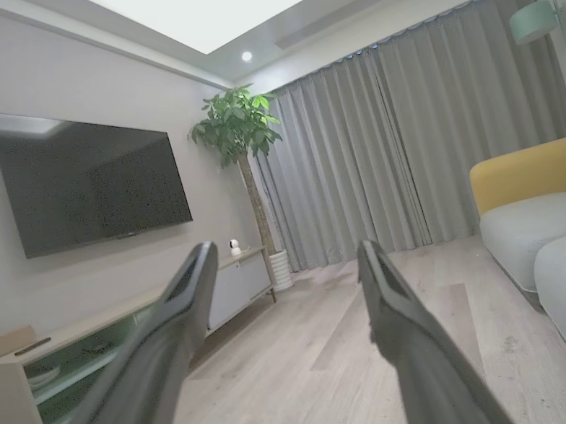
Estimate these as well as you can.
Can you tell how far the floor at pixel column 285, row 396 is from the camera, in m?
1.45 meters
For this image, is point column 25, row 46 less than 0.83 meters away from the camera? True or false?
false
What is the distance between the camera and point column 34, row 180, in m?
1.76 meters
